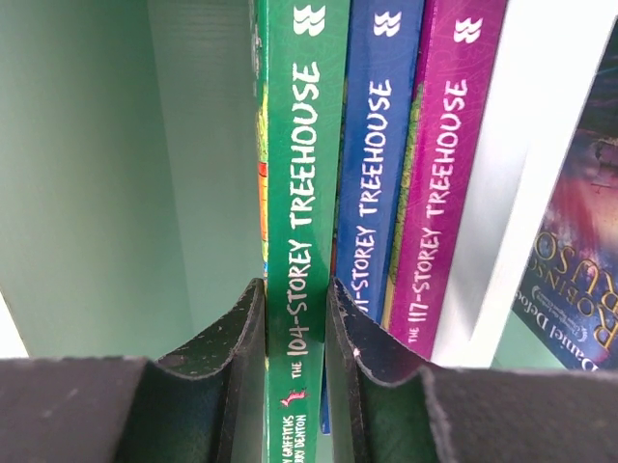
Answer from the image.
### How far is the slim glossy green book at column 304, row 145 from the end of the gripper fingers, in cm?
My estimate: 6.1 cm.

